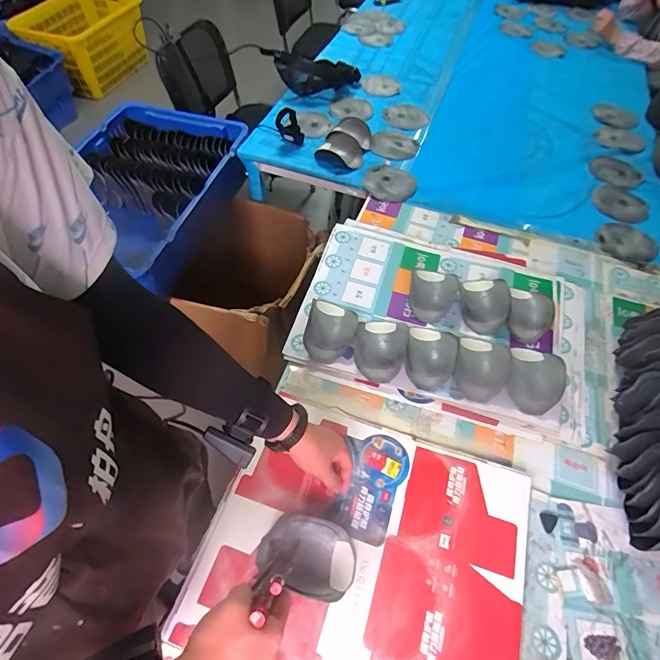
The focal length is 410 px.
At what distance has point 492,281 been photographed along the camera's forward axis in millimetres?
918

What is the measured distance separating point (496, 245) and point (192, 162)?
909 millimetres

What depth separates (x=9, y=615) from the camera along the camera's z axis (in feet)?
0.81

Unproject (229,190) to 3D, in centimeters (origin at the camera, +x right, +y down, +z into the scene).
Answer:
(-33.5, -46.7, 136.5)

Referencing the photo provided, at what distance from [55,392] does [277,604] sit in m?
0.31

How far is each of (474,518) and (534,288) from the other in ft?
1.79

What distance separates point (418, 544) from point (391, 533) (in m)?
0.04

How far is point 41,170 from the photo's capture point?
0.29m

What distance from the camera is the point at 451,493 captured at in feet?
2.23

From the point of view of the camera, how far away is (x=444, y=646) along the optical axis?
22.36 inches

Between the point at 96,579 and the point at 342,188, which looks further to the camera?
the point at 342,188

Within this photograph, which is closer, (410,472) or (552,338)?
(410,472)

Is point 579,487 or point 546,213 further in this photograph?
point 546,213

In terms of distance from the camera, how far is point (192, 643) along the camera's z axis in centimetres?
36.3

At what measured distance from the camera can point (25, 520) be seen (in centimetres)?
24.0

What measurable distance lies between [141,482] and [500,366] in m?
0.66

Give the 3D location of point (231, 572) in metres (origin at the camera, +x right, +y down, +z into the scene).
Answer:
(-0.146, 0.359, 0.603)

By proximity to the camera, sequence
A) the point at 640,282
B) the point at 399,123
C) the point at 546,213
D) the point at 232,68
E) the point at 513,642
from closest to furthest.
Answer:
the point at 513,642 < the point at 640,282 < the point at 546,213 < the point at 399,123 < the point at 232,68

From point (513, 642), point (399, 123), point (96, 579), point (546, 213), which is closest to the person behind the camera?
point (96, 579)

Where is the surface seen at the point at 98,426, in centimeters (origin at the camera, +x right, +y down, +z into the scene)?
(-18.4, 7.6, 32.4)

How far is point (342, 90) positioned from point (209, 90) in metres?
0.81

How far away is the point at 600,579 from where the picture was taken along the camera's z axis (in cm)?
63.5

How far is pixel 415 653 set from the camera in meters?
0.56
